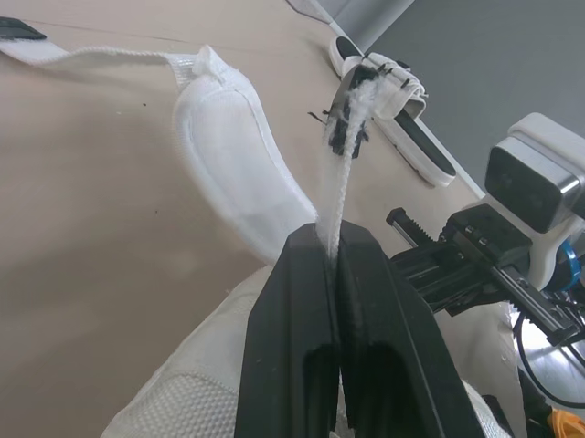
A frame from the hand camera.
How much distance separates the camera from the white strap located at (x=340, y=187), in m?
Estimated at 0.073m.

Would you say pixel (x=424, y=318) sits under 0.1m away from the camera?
yes

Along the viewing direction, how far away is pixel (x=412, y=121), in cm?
It's 50.9cm away.

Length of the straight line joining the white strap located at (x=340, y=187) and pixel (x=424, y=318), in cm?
2.9cm

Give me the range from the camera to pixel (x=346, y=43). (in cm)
Close to 51.0cm.

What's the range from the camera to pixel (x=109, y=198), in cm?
14.6cm or so.

